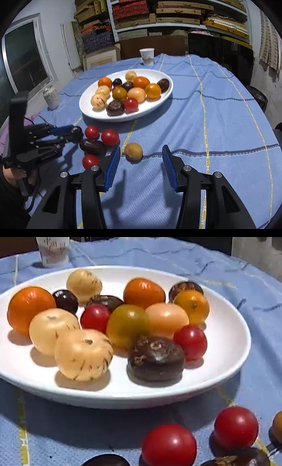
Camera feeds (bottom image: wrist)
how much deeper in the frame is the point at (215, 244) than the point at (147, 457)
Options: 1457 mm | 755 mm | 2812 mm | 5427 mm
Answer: 1457 mm
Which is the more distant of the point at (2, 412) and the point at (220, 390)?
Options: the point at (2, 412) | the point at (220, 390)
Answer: the point at (220, 390)
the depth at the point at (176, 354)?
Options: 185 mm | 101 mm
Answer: 185 mm
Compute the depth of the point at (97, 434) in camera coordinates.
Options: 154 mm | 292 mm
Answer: 154 mm
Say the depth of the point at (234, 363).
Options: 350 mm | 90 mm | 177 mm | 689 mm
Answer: 177 mm
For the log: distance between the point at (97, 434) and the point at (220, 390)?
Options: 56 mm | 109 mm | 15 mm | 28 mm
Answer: 109 mm
